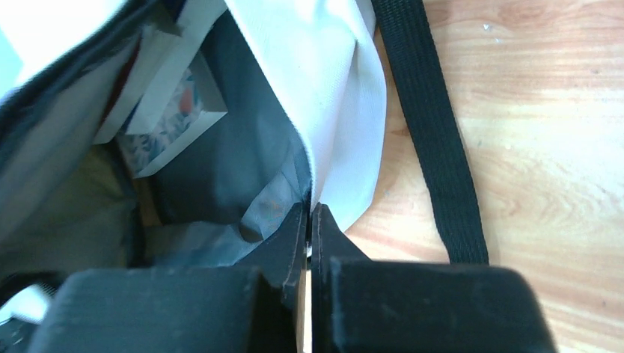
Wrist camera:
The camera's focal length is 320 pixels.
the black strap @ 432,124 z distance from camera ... 18.4cm
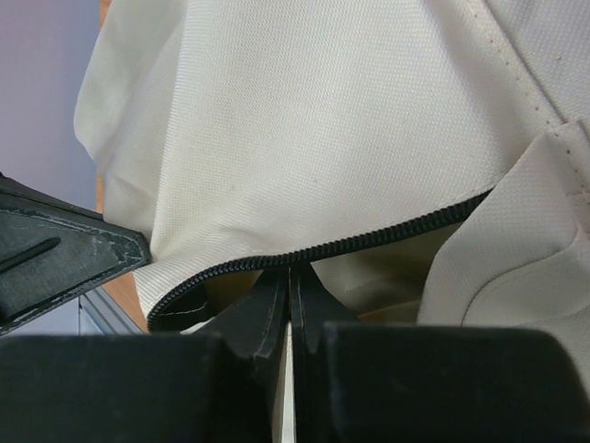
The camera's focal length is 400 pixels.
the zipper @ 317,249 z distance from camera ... 11.6cm
